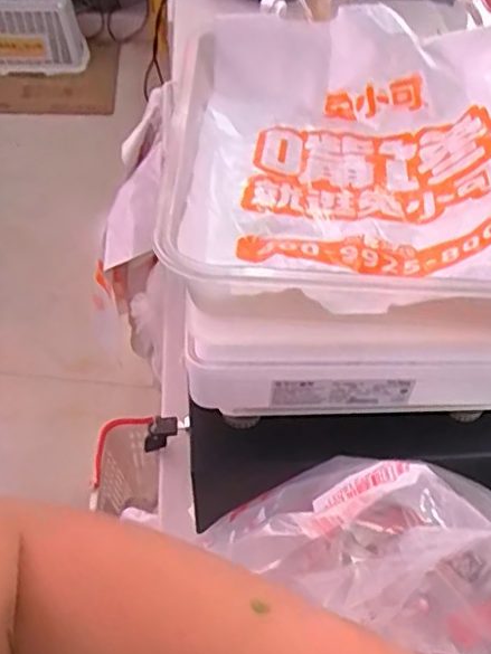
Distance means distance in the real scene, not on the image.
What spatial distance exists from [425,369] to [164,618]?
0.256 m

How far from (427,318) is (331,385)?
0.078 metres

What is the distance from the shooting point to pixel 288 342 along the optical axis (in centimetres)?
41.9

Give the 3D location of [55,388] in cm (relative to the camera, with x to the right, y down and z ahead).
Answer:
(-43.6, 14.5, 154.0)

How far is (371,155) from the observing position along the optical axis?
1.828ft

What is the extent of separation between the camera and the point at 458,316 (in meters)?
0.411

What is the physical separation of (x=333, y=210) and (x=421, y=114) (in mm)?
154

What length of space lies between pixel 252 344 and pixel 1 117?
7.253 ft

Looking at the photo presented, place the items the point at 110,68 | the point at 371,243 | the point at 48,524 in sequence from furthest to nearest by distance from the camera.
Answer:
the point at 110,68 → the point at 371,243 → the point at 48,524

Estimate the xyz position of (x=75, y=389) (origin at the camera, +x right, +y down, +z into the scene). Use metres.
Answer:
(-0.389, 0.147, 1.532)

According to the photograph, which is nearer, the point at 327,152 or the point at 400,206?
the point at 400,206

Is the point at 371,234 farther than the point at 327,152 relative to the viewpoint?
No

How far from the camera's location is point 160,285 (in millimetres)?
726

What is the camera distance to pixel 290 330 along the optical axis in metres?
0.415

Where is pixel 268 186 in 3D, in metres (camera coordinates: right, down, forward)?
(0.018, -0.104, 0.506)

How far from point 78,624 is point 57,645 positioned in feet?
0.040

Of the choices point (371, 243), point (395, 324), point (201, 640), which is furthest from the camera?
point (371, 243)

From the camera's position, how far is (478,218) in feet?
1.489

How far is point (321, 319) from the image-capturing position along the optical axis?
0.411 metres

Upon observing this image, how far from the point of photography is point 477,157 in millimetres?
504

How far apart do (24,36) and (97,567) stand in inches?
89.34

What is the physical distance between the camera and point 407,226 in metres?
0.484
